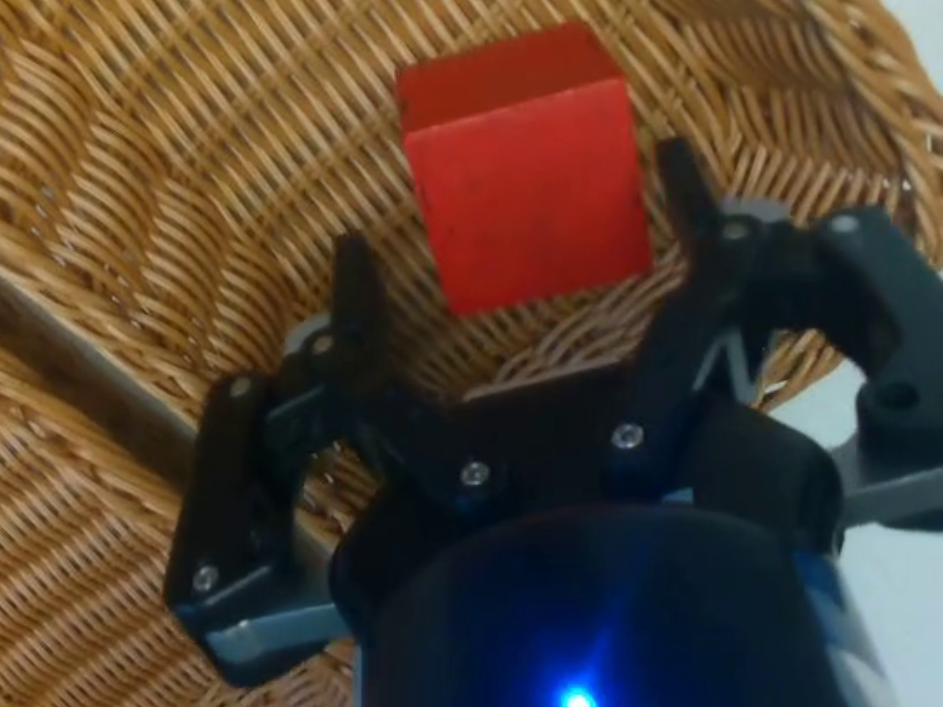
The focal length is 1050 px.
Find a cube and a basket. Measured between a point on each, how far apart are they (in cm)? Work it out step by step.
Cube: at (527, 167), depth ≈ 23.5 cm
Basket: at (42, 138), depth ≈ 26.6 cm
Gap in the image plane ≈ 11.8 cm
Depth gap = 26.6 − 23.5 = 3.1 cm
Distance = √(gap in the image plane² + depth gap²) = √(11.8² + 3.1²) = 12.2 cm
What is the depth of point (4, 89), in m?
0.260
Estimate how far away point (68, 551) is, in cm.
38.4
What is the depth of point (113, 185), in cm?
27.8
